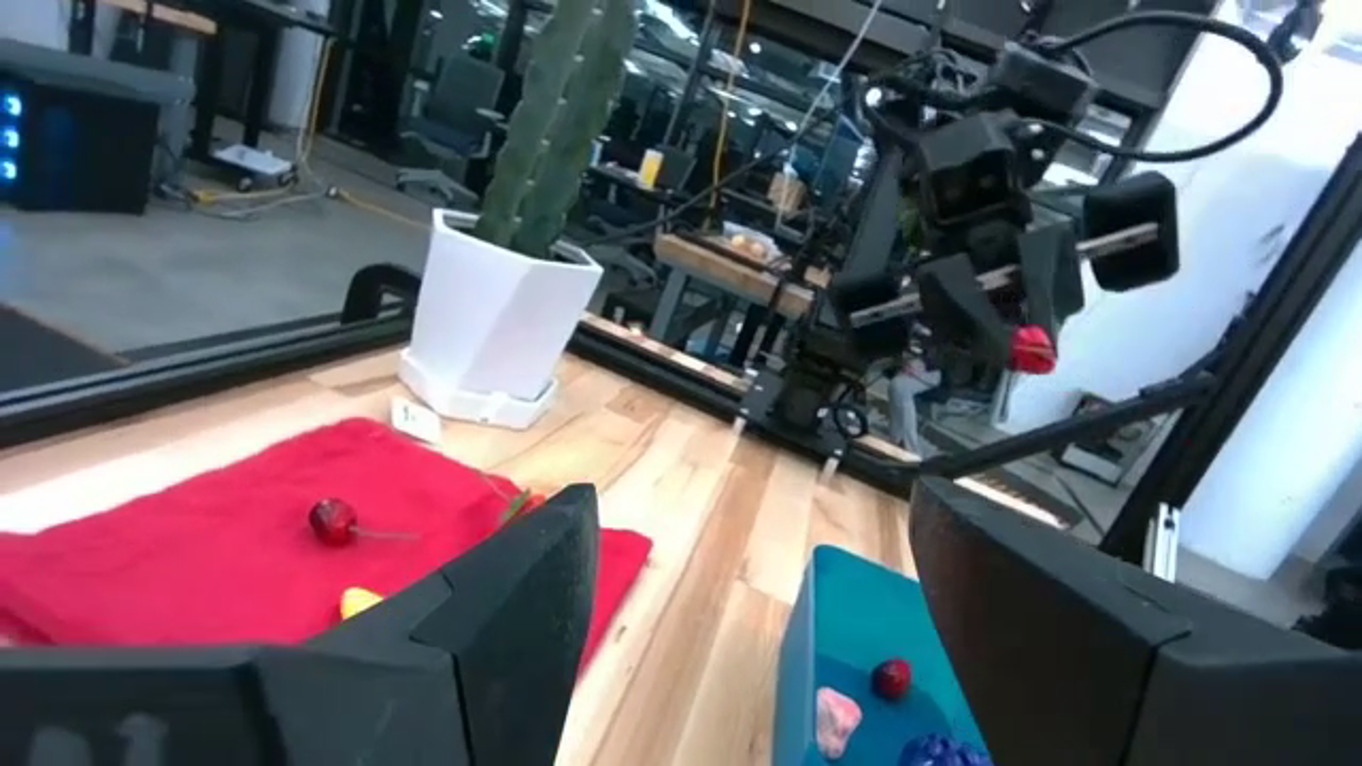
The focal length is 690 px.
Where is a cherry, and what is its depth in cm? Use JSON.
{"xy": [890, 679], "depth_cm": 41.3}
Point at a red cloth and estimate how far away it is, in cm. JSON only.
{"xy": [196, 567], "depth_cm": 31.2}
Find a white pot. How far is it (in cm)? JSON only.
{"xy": [503, 298], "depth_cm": 51.1}
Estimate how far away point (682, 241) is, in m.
2.103
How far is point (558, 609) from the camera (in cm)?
8.4
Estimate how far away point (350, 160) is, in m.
4.812
